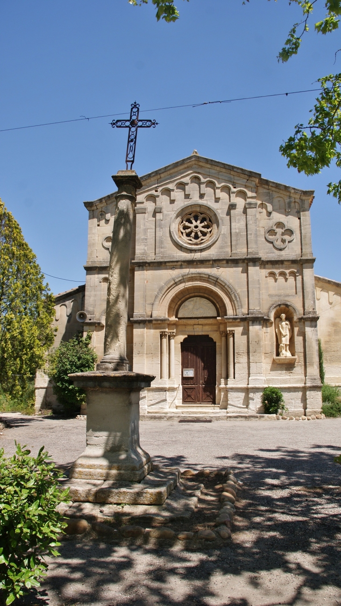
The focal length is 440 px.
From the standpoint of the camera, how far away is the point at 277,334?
55.9 ft

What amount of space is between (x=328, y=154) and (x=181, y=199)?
1111cm

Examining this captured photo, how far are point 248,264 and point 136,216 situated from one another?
16.8 feet

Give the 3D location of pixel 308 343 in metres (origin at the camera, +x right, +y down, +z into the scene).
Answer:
(5.23, 1.55, 16.69)

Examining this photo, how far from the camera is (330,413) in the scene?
16531 millimetres

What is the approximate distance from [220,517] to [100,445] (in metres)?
1.74

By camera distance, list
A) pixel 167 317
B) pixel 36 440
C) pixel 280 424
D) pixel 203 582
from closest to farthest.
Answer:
pixel 203 582
pixel 36 440
pixel 280 424
pixel 167 317

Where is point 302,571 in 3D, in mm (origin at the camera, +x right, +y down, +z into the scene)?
(1156, 2355, 3857)

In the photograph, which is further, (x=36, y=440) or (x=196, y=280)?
(x=196, y=280)

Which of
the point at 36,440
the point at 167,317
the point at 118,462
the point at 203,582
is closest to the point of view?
the point at 203,582

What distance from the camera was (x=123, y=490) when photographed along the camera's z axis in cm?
518

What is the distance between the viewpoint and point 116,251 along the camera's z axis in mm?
6543

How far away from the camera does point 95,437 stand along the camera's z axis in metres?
5.74

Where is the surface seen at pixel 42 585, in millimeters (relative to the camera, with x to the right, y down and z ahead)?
(-1059, 2333, 3637)

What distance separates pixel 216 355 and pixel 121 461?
40.5 ft

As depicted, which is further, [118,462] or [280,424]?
[280,424]

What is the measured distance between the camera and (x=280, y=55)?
25.1 feet

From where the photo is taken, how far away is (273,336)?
1702cm

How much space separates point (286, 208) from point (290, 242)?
1.42 meters

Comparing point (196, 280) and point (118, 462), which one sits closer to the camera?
point (118, 462)

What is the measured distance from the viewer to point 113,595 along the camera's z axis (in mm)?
3461

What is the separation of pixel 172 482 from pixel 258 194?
14704mm

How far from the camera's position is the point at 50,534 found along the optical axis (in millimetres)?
3213
